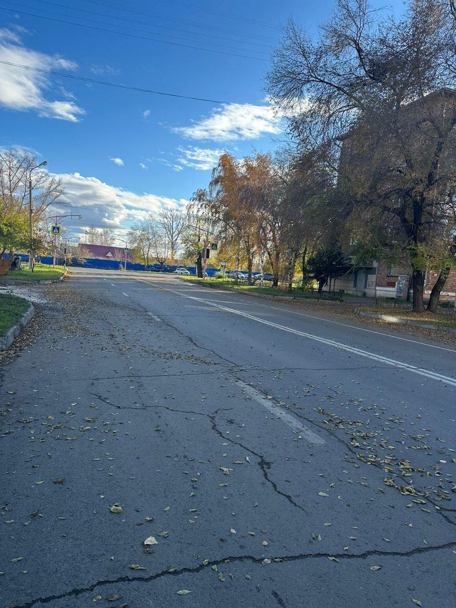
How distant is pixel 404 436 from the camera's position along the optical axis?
4.73 m

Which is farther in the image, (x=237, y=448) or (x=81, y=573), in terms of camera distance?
(x=237, y=448)

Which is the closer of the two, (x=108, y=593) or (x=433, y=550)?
(x=108, y=593)

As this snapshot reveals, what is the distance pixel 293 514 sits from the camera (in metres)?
3.12

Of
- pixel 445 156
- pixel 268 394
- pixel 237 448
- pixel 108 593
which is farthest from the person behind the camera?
pixel 445 156

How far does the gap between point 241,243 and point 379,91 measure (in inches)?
927

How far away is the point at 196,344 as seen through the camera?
9273 mm

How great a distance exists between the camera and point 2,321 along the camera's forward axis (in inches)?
364

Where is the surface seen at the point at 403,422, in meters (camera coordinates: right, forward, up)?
(2.14, 5.20, -1.44)

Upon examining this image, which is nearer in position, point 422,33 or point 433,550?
point 433,550

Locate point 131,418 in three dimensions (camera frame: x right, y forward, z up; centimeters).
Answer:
(-109, 480, -129)

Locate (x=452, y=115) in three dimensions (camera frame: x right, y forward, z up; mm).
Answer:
(8058, 15258, 6764)

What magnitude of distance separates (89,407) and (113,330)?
18.4 feet

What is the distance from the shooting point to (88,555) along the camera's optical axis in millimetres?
2594

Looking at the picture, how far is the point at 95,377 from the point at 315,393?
128 inches

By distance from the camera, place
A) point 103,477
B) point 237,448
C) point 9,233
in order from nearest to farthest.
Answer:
point 103,477 < point 237,448 < point 9,233

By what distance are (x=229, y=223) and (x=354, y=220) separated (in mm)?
22784

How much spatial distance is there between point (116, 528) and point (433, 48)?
1830 cm

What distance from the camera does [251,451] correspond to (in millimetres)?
4098

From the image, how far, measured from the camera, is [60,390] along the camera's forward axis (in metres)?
5.65

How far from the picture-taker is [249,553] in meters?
2.68

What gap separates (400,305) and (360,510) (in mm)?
23969

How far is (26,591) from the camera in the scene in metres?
2.31
